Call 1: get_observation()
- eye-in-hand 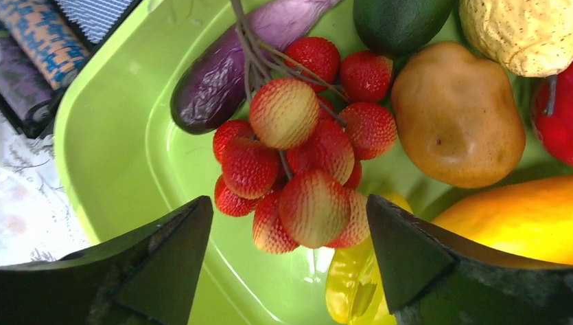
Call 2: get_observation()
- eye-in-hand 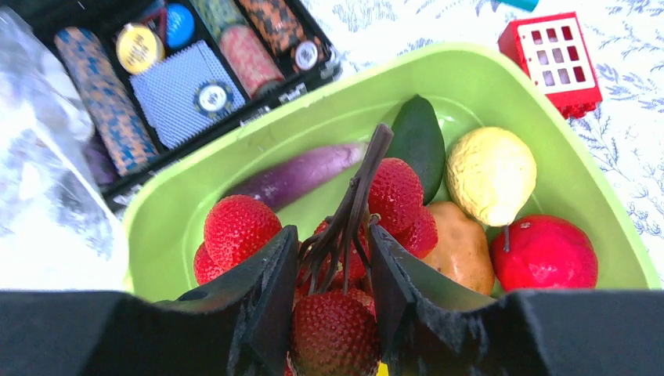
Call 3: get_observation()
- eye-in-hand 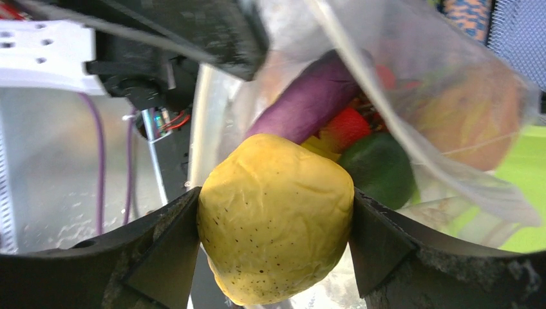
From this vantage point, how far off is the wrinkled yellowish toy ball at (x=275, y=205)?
Around 10.4 cm.
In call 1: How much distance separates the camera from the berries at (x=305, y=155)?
Around 15.9 cm.
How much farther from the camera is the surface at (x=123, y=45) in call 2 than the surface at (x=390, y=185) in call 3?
17.5 cm.
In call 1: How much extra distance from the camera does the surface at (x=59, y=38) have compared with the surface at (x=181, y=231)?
Around 12.2 cm.
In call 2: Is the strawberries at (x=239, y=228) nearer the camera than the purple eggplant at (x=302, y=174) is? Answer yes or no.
Yes.
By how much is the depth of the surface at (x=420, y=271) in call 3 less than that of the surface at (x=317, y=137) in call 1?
9.2 cm.
